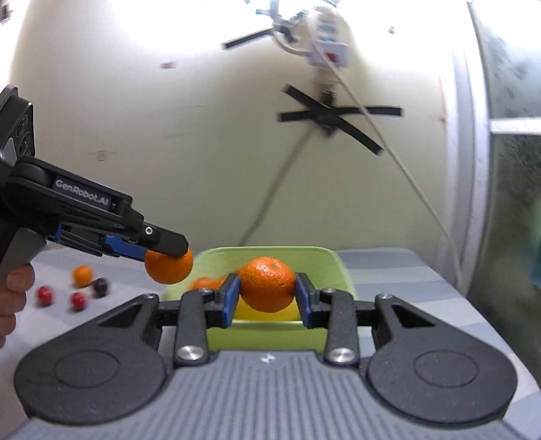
Prompt: Tell me the distance between the camera and the surface at (x=156, y=362).
(1) 5.1 cm (2) 9.1 cm
Response: (1)

Prompt: depth from camera for the small orange @ (x=82, y=275)
(1) 57.4 cm (2) 31.1 cm (3) 16.8 cm
Response: (2)

Prompt: How far is the surface at (x=328, y=180) away from the small orange @ (x=82, y=275)?
(1) 44.0 cm (2) 63.8 cm
Response: (1)

Prompt: How far does the camera sit from the surface at (x=167, y=27)?
(1) 23.4 cm (2) 40.7 cm
Response: (2)

Prompt: So how far away from us is the surface at (x=83, y=170) in this picture?
(1) 113.7 cm (2) 75.9 cm (3) 50.6 cm (4) 170.4 cm
Response: (3)

Prompt: How far off is the surface at (x=328, y=180) from whoever took this picture?
(1) 110.8 cm (2) 70.9 cm (3) 45.4 cm (4) 29.0 cm
Response: (3)

Prompt: I'd like the distance from the camera to the surface at (x=278, y=376).
(1) 8.9 cm (2) 1.6 cm (3) 2.8 cm (4) 5.0 cm
Response: (4)

Prompt: i need the depth for the surface at (x=451, y=67)
(1) 33.4 cm (2) 61.3 cm
Response: (1)

